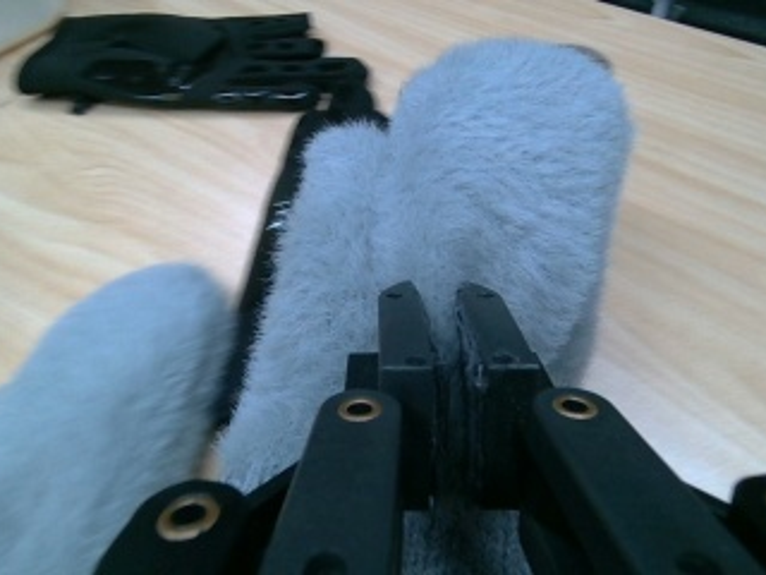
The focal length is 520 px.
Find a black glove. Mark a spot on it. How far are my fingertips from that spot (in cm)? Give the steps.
Where the fingertips would meet: at (432, 317), depth ≈ 11.2 cm
Black glove: at (161, 61), depth ≈ 32.6 cm
Forward = object depth - fingertip depth = 32.6 - 11.2 = 21.4 cm
Right of the fingertips ≈ -15.4 cm
Down from the fingertips ≈ -14.9 cm
Distance = √(forward² + right² + down²) = √(21.4² + (-15.4)² + (-14.9)²) = 30.3 cm
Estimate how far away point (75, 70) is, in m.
0.324
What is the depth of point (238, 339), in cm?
21.3
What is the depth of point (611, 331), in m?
0.221
